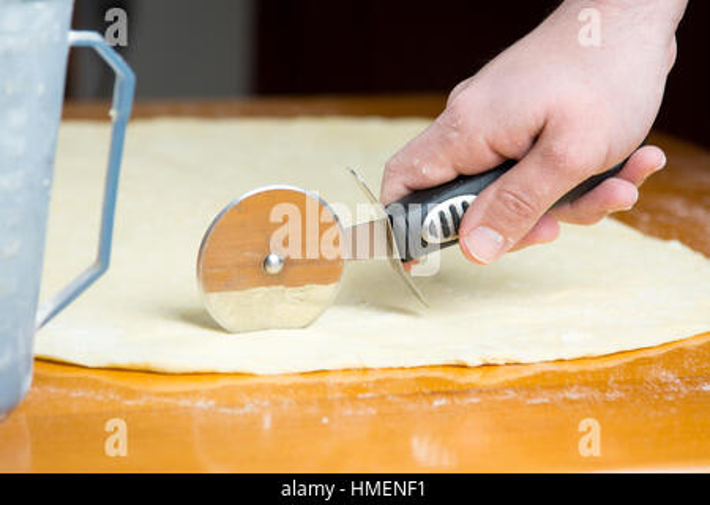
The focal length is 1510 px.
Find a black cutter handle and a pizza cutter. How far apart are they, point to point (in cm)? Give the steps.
Black cutter handle: at (448, 210), depth ~ 69.8 cm
Pizza cutter: at (314, 246), depth ~ 67.2 cm
Difference across the image ~ 6.4 cm
Depth difference = 69.8 - 67.2 = 2.6 cm
Distance = sqrt(difference across the image**2 + depth difference**2) = sqrt(6.4**2 + 2.6**2) = 6.9 cm
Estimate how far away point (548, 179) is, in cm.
69.2
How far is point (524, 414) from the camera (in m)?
0.634
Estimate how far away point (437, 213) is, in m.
0.694
